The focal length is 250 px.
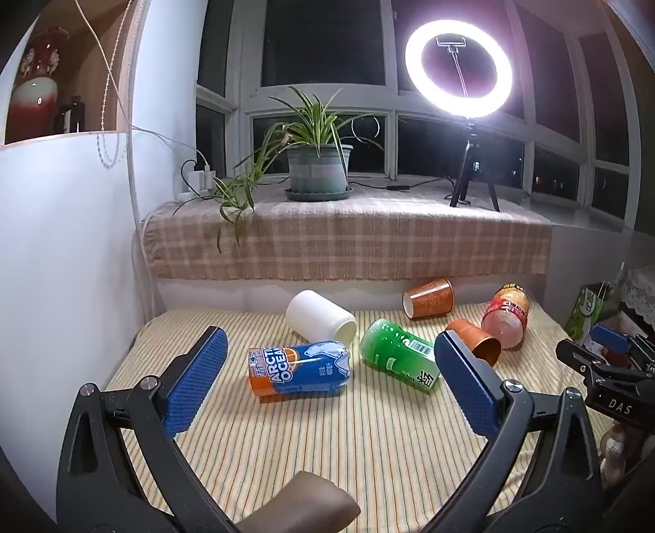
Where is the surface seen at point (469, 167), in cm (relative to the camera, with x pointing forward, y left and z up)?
(46.0, -30.5, 19.9)

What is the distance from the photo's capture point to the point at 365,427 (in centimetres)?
24.6

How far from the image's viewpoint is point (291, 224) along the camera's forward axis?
42.7 cm

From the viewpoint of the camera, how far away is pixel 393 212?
0.43 meters

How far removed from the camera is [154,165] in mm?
451

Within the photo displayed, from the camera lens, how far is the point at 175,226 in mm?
423

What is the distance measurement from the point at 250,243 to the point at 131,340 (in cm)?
33.5

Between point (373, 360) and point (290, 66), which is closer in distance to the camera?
point (373, 360)

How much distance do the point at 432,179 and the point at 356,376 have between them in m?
1.08

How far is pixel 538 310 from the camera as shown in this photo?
410mm

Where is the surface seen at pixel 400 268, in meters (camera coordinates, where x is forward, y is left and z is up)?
(0.457, -0.135, -0.018)

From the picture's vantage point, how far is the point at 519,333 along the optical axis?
305 mm

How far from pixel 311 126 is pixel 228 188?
0.21 metres

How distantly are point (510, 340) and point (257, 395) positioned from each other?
1.281 ft

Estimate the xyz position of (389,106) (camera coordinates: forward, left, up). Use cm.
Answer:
(97.7, -27.8, 69.6)

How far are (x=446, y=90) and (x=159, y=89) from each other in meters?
0.66

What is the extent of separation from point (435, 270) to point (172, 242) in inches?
20.44

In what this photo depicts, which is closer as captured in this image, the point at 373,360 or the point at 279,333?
the point at 373,360

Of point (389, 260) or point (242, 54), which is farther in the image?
point (242, 54)

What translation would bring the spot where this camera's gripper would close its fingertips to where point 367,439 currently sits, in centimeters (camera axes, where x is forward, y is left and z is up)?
(9.9, -4.5, -16.8)

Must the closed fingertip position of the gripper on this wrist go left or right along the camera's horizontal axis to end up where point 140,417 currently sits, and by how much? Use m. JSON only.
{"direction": "left", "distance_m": 0.053}

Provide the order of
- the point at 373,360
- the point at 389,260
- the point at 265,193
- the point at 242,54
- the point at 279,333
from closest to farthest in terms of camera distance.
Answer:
the point at 373,360, the point at 279,333, the point at 389,260, the point at 265,193, the point at 242,54

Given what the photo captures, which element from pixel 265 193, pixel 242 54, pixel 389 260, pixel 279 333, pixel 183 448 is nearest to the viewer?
pixel 183 448

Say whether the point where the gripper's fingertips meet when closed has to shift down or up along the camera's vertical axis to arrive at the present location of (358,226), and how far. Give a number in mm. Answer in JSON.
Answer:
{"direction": "up", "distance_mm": 91}

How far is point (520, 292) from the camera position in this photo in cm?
35.0

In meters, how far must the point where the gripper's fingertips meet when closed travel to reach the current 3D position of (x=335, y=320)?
0.22

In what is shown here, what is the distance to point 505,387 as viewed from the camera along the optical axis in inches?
2.37
